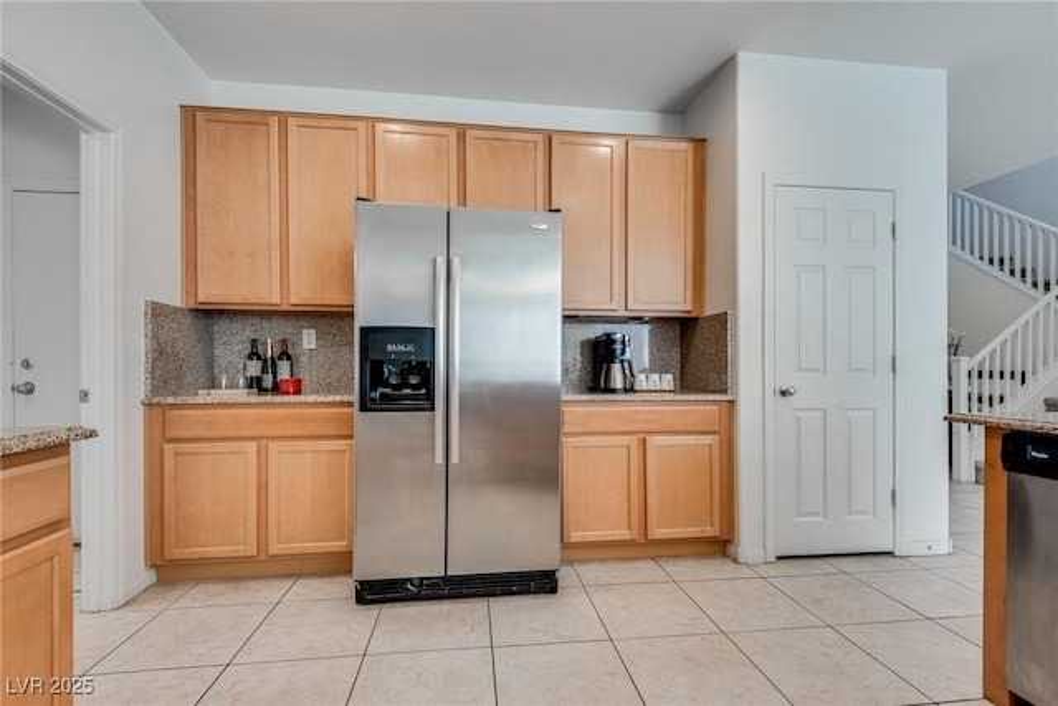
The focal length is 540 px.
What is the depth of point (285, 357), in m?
3.14
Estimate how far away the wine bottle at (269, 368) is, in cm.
312.2
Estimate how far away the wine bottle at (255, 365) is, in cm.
313.1
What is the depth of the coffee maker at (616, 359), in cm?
323.4
